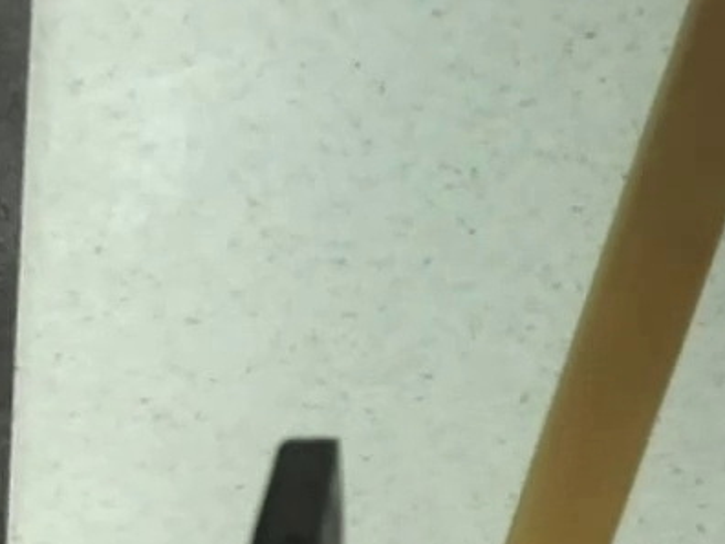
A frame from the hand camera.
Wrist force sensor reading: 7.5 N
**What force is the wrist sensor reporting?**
The wrist sensor is reporting a force of 7.5 N.

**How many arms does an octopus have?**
Eight arms

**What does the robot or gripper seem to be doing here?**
It is hard to tell from this one view, as the gripper isn't clearly holding or working on anything.

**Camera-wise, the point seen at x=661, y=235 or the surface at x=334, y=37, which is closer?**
The point seen at x=661, y=235

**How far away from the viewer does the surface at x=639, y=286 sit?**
187 mm

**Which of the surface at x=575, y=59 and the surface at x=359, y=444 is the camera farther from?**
The surface at x=359, y=444

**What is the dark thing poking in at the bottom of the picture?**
It looks like the tip of one of the gripper's own fingers.

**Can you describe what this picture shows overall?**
The view is mostly a pale, greenish-white surface covered in small dark flecks. A long, flat, tan-brown strip slants across the right side, and a dark area runs along the left edge. A dark, blurry fingertip, probably part of the gripper, pokes in from the bottom.

